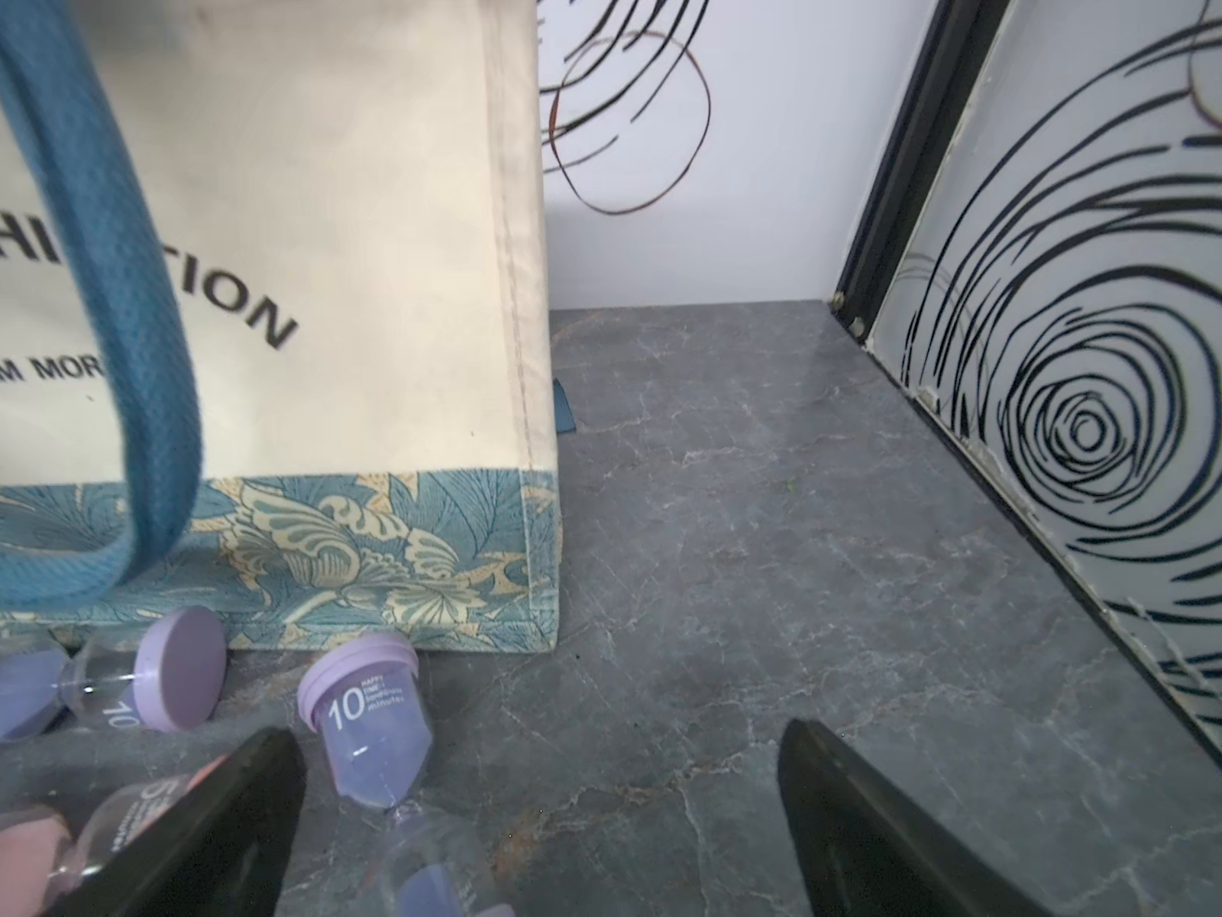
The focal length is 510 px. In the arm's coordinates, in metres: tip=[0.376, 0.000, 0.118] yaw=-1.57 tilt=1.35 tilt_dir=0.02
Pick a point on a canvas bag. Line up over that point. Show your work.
Canvas bag: at (338, 199)
Spot straight below the gripper: (559, 907)
Gap right in the picture: about -0.047 m
Gap up in the picture: about 0.092 m
Picture right, in the arm's axes = (cos(yaw), sin(yaw)) = (cos(-1.57), sin(-1.57)) = (0.001, -1.000)
Picture up, in the arm's axes = (-sin(yaw), cos(yaw)) = (1.000, 0.001)
Move = gap right * picture right + gap up * picture up = -0.047 * (0.001, -1.000) + 0.092 * (1.000, 0.001) = (0.092, 0.047) m
Target = tip + move = (0.376, 0.000) + (0.092, 0.047) = (0.468, 0.047) m
Distance to move = sqrt(0.092^2 + 0.047^2) = 0.103 m
Lined up to begin with (within 0.02 m)? 0.103 >= 0.02, so no
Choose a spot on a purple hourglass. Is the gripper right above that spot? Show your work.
Purple hourglass: at (370, 739)
Spot straight below the gripper: (559, 907)
Gap right in the picture: about -0.061 m
Gap up in the picture: about 0.034 m
Picture right, in the arm's axes = (cos(yaw), sin(yaw)) = (cos(-1.57), sin(-1.57)) = (0.001, -1.000)
Picture up, in the arm's axes = (-sin(yaw), cos(yaw)) = (1.000, 0.001)
Move = gap right * picture right + gap up * picture up = -0.061 * (0.001, -1.000) + 0.034 * (1.000, 0.001) = (0.034, 0.061) m
Target = tip + move = (0.376, 0.000) + (0.034, 0.061) = (0.410, 0.061) m
Distance to move = sqrt(0.034^2 + 0.061^2) = 0.070 m
Lined up (within 0.02 m)? 0.070 >= 0.02, so no
